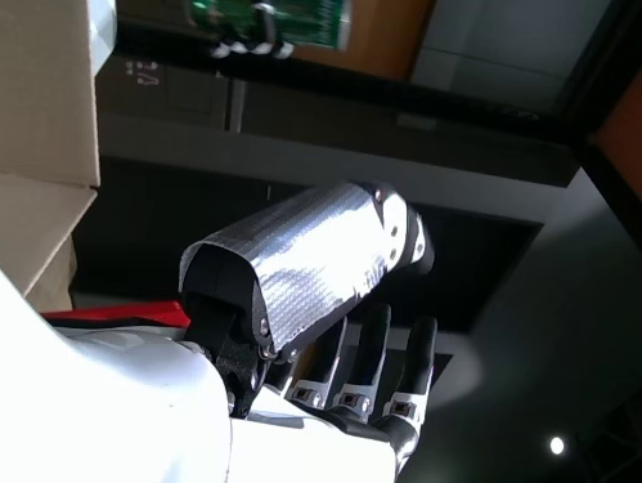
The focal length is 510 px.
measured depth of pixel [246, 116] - 7.7 feet
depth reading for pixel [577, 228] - 8.6 feet
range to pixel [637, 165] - 2.4 feet
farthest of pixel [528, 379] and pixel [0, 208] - Pixel [528, 379]
